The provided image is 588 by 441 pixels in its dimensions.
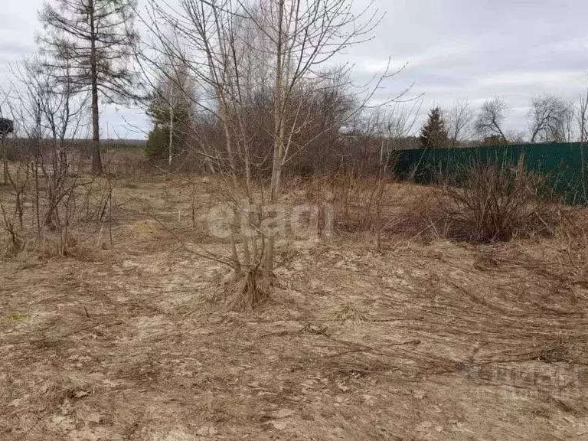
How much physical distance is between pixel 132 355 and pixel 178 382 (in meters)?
0.62

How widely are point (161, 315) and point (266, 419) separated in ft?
6.99

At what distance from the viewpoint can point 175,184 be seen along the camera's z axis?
15.3 metres

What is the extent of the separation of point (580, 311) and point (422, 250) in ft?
6.98

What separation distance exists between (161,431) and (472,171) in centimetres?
675

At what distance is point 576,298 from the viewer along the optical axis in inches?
206

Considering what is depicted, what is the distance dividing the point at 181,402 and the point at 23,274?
3937 mm

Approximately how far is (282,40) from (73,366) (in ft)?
10.2

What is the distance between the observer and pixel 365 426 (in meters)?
2.64

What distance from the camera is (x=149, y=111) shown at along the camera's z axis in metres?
5.21

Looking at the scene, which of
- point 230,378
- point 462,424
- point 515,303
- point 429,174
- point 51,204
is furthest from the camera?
point 429,174

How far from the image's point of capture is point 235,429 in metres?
2.57

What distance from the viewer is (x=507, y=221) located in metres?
7.62

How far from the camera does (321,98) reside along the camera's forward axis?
6.01 m

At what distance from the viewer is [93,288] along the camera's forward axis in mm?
5347

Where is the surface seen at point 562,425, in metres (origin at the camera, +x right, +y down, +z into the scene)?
(1.39, 1.06, 2.68)

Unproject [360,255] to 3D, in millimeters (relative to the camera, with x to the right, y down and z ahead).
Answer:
(832, 434, 6324)

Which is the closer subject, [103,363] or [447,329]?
[103,363]

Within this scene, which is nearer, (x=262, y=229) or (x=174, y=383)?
(x=174, y=383)

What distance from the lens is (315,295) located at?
5.07 meters

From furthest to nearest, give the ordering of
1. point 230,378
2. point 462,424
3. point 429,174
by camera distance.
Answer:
point 429,174 → point 230,378 → point 462,424

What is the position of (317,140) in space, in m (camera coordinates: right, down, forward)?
(0.53, -1.84, 11.65)

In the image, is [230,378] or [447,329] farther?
[447,329]
